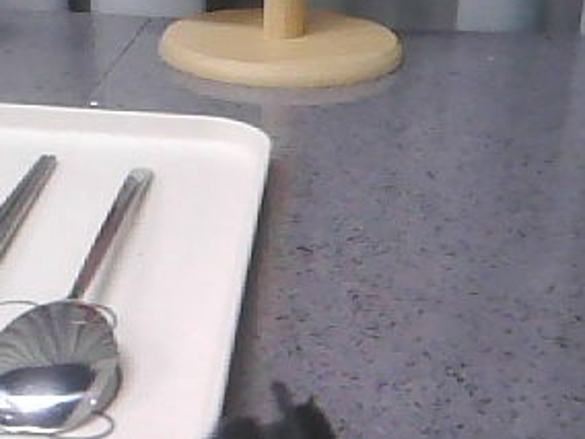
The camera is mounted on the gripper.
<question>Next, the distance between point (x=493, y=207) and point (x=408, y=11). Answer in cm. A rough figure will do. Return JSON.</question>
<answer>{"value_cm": 32}</answer>
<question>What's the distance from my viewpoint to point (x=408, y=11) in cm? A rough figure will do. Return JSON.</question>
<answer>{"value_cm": 72}</answer>
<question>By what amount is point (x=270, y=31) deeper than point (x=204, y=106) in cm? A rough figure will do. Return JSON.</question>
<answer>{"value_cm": 9}</answer>
